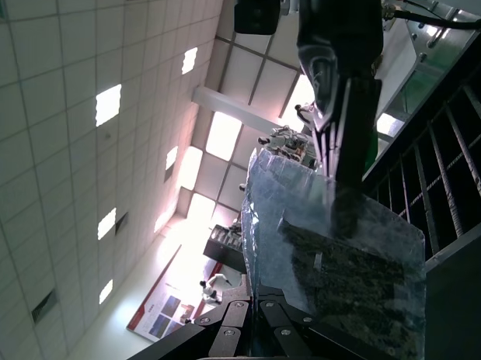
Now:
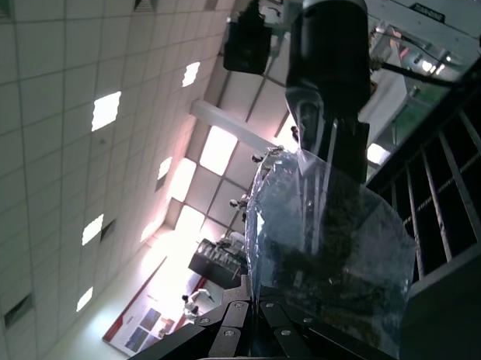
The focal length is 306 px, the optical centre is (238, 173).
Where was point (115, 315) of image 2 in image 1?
[137, 304]
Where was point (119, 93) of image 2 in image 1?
[119, 86]
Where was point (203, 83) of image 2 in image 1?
[202, 69]
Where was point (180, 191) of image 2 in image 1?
[189, 179]
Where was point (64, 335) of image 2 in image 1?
[90, 327]
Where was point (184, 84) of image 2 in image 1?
[184, 72]
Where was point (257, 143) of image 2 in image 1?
[262, 125]
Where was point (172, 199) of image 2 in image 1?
[182, 188]
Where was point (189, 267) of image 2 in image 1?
[204, 253]
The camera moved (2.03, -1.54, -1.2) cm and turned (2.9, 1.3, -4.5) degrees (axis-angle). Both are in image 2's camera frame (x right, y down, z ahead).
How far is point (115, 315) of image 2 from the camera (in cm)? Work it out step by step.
In image 1: (137, 304)
Lens distortion: small
Corrected for the turn = (137, 304) rotated by (-2.9, -1.3, 4.5) degrees = (116, 315)
Parallax in x = 116 − 115 = 1 px, too small to triangulate
Depth by eye ≈ 796.7 cm
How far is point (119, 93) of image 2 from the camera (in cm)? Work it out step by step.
In image 1: (119, 86)
Lens distortion: small
Corrected for the turn = (119, 86) rotated by (-2.9, -1.3, 4.5) degrees = (119, 93)
Parallax in x = 119 − 119 = 0 px, too small to triangulate
Depth by eye ≈ 484.4 cm
